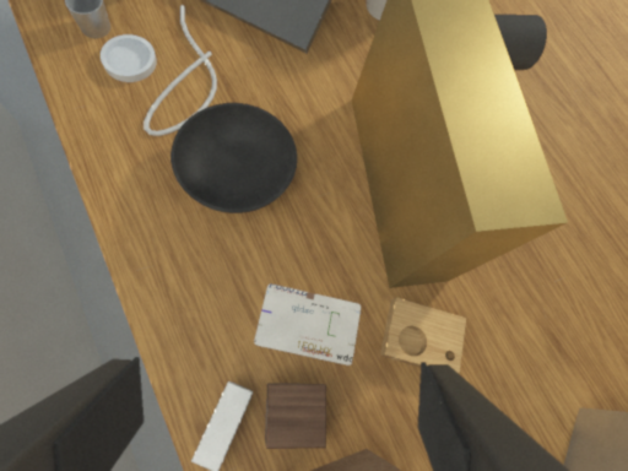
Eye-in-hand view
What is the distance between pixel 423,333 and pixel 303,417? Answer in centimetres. 12.9
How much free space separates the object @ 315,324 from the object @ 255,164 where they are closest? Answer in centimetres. 6.7
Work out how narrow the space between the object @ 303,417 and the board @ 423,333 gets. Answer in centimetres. 6.0
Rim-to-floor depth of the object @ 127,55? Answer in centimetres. 0.7
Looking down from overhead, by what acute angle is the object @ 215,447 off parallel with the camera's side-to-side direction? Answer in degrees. 67
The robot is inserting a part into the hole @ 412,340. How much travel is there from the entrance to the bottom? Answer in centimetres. 1.2
